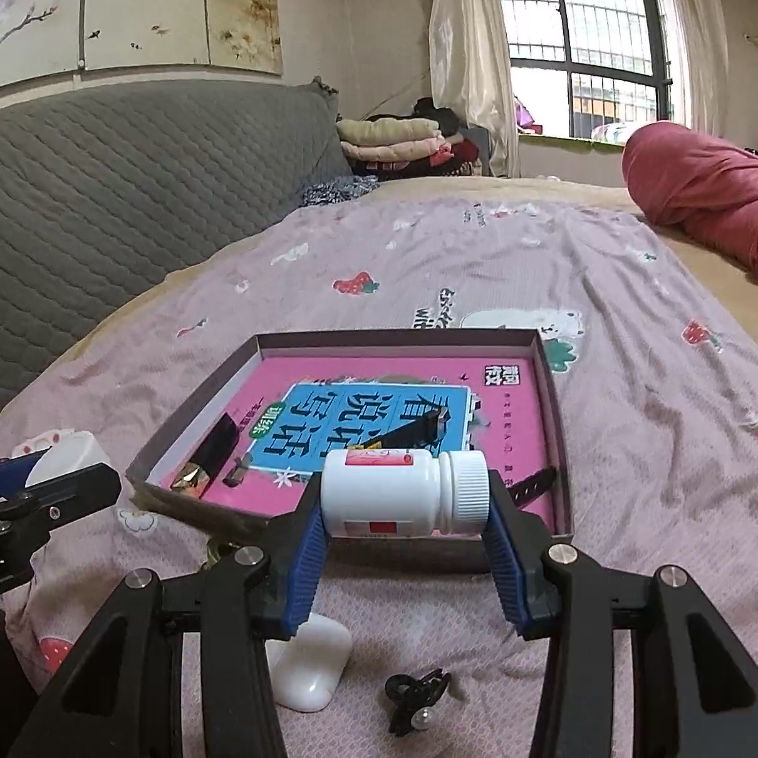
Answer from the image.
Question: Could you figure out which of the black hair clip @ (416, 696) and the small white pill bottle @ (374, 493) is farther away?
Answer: black hair clip

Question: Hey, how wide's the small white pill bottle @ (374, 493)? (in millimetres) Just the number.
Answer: 25

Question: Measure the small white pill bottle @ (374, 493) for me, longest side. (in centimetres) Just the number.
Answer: 4.6

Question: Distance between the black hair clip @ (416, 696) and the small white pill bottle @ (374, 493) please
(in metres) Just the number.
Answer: 0.117

